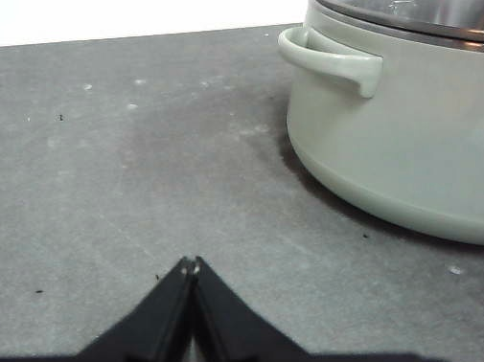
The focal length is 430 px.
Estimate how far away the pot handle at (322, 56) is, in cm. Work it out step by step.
Real span: about 6.5 cm
Edges: (278, 38), (378, 80)
Span in pixels = sqrt((378 - 278)^2 + (80 - 38)^2) = 108 px
Depth = focal length * real span / span in pixels = 430 * 6.5 / 108 = 25.9 cm
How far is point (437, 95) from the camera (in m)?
0.231
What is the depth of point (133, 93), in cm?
51.6
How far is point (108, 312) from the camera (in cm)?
25.1
